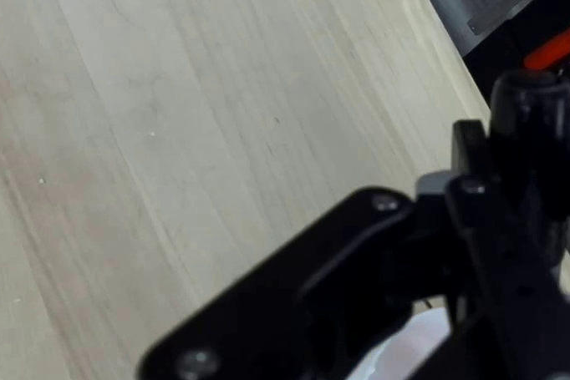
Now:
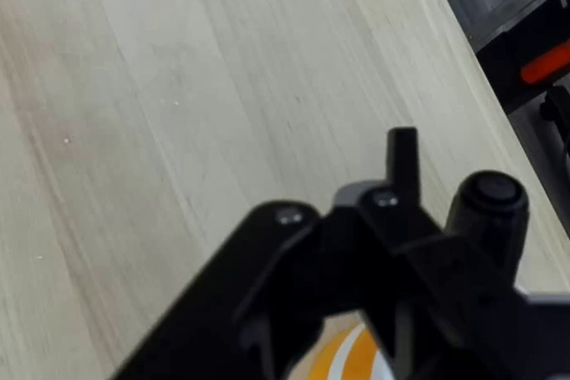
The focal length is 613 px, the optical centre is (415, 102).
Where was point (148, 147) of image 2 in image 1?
[124, 181]
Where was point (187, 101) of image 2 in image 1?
[163, 131]
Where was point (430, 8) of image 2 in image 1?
[413, 15]
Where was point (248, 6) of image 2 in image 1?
[224, 28]
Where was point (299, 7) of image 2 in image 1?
[277, 24]
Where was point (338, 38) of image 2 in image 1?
[318, 53]
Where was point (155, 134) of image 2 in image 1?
[131, 167]
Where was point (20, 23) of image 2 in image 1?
out of view
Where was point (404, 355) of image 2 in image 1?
on the gripper
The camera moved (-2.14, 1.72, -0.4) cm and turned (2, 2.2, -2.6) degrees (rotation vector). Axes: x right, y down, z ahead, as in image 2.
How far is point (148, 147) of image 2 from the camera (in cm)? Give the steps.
In image 1: (124, 181)
Lens distortion: small
Corrected for the turn = (124, 181) rotated by (-2, -2.2, 2.6) degrees = (89, 190)
Shift in x = 89 - 148 = -59 px
Pixels from centre = 89 - 415 = -326 px
Depth = (focal length · move right - pixels from centre · move ahead) / shift = (613 · (-2.14) - (-326) · (-0.4)) / (-59) = (-1311.82 - 130.4) / (-59) = -1442.22 / (-59) = 24.4 cm
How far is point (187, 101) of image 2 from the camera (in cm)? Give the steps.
In image 1: (163, 131)
Lens distortion: small
Corrected for the turn = (163, 131) rotated by (-2, -2.2, 2.6) degrees = (133, 141)
Shift in x = 133 - 187 = -54 px
Pixels from centre = 133 - 415 = -282 px
Depth = (focal length · move right - pixels from centre · move ahead) / shift = (613 · (-2.14) - (-282) · (-0.4)) / (-54) = (-1311.82 - 112.8) / (-54) = -1424.62 / (-54) = 26.4 cm
